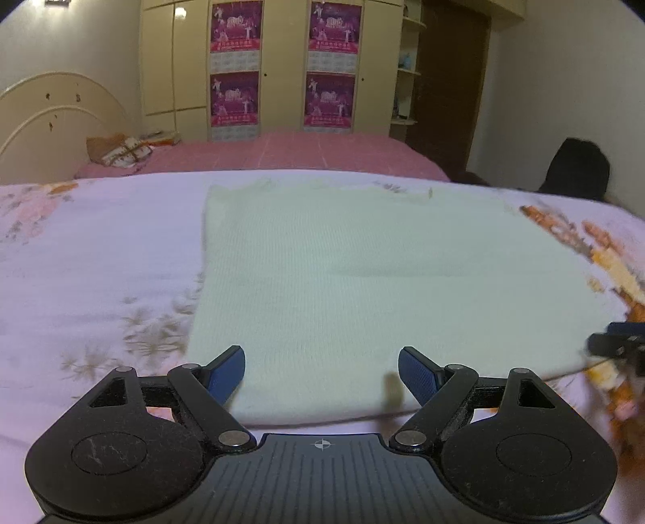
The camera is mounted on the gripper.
As for the point at x=159, y=223 and the floral bedsheet seen at x=81, y=262, the farther away is the point at x=159, y=223.
Of the two, the point at x=116, y=165 and the pale green knit garment seen at x=363, y=282, the one nearest the camera is the pale green knit garment seen at x=363, y=282.
Of the point at x=283, y=259 and the point at x=526, y=186, nearest the camera position is the point at x=283, y=259.
Looking through the camera, the point at x=406, y=45 is about two thousand one hundred sixty-one millimetres away.
The scene depth at the point at x=429, y=379 is one hundred two millimetres.
Relative to the camera, the point at x=172, y=282 sits at a depth of two hundred twenty millimetres.
